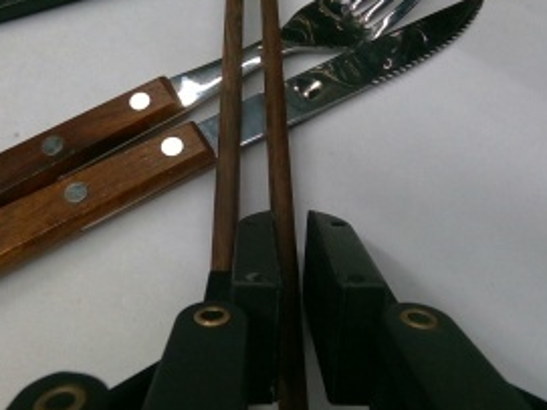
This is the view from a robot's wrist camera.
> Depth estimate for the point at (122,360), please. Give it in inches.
About 4.0 inches
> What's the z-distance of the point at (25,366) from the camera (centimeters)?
About 10.1 centimeters
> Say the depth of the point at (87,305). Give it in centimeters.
About 10.8 centimeters
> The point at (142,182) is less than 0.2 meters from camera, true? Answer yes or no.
Yes
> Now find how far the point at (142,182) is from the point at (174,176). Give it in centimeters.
About 0.9 centimeters
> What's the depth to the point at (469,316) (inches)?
About 4.3 inches
